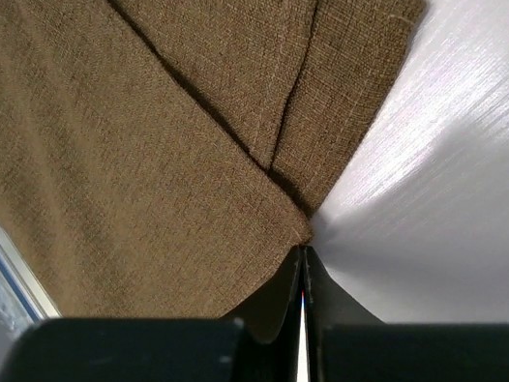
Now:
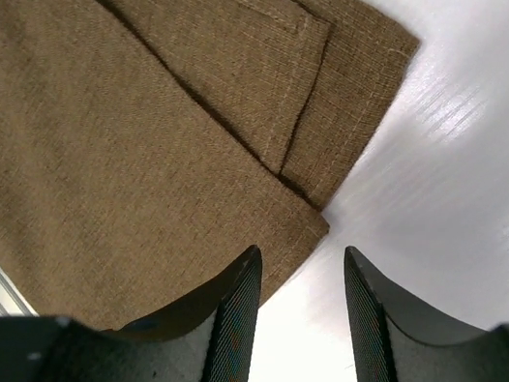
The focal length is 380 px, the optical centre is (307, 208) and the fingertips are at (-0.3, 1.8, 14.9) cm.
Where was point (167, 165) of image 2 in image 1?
[159, 156]
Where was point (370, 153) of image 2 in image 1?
[371, 141]
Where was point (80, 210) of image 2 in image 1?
[84, 200]
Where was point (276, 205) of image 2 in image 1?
[264, 201]
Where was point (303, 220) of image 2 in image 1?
[292, 219]
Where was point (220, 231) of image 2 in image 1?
[210, 228]
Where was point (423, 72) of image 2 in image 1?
[431, 41]
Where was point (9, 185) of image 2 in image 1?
[23, 173]
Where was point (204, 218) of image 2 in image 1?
[196, 212]
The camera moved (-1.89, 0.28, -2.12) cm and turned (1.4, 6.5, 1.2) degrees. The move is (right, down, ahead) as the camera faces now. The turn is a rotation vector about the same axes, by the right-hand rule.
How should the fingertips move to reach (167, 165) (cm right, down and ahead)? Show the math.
In image 1: (159, 156)
Lens distortion: small
Corrected for the turn = (159, 156) rotated by (-1.4, -6.5, -1.2) degrees = (106, 167)
Disparity in x = 106 - 167 = -61 px
Pixels from centre = 106 - 307 = -201 px
Depth = (focal length × move right - pixels from centre × move ahead) / disparity = (380 × (-1.89) - (-201) × (-2.12)) / (-61) = (-718.2 - 426.12) / (-61) = -1144.32 / (-61) = 18.8 cm
Right of the camera = (x - centre x) × depth / focal length = (167 - 307) × 18.8 / 380 = -6.9 cm
Down from the camera = (y - centre y) × depth / focal length = (165 - 208) × 18.8 / 380 = -2.1 cm
From the fingertips = (right, down, depth) - fingertips = (-6.9, -2.1, 18.8) - (-0.3, 1.8, 14.9) = (-6.6, -3.9, 3.9) cm
Between the fingers? no
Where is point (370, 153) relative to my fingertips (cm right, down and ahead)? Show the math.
In image 1: (371, 141)
Lens distortion: small
Corrected for the turn = (371, 141) rotated by (-1.4, -6.5, -1.2) degrees = (326, 150)
Disparity in x = 326 - 370 = -44 px
Pixels from centre = 326 - 307 = 19 px
Depth = (focal length × move right - pixels from centre × move ahead) / disparity = (380 × (-1.89) - 19 × (-2.12)) / (-44) = (-718.2 - (-40.28)) / (-44) = -677.92 / (-44) = 15.4 cm
Right of the camera = (x - centre x) × depth / focal length = (370 - 307) × 15.4 / 380 = 2.6 cm
Down from the camera = (y - centre y) × depth / focal length = (153 - 208) × 15.4 / 380 = -2.2 cm
From the fingertips = (right, down, depth) - fingertips = (2.6, -2.2, 15.4) - (-0.3, 1.8, 14.9) = (2.9, -4.0, 0.5) cm
Between the fingers? no
